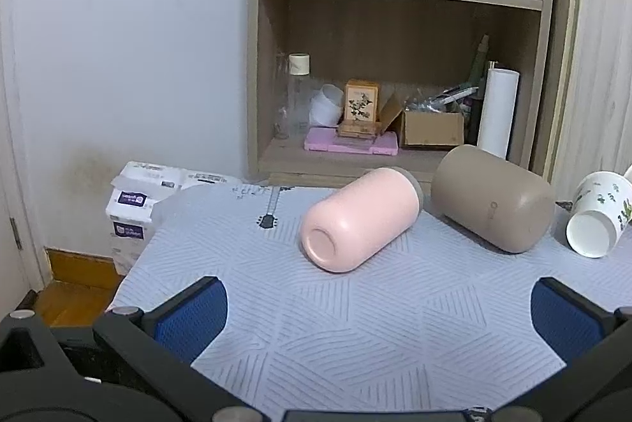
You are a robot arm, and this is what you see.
> If the white leaf-print paper cup located at x=601, y=212 and the pink cup located at x=359, y=218 swapped places, on which side of the white leaf-print paper cup located at x=601, y=212 would the pink cup located at x=359, y=218 then be in the image, left or right?
right
> Turning the photo upside down by flipping it top to bottom, on which side would the taupe cup located at x=491, y=205 appear, right or left?
right
> Imagine arms parked at each side of the frame. Which arm, left or right, would need to stretch less to reach the white leaf-print paper cup located at x=601, y=212?
right
> Where would the taupe cup located at x=491, y=205 land, bottom or top, once the image is given a quarter-turn clockwise?
bottom
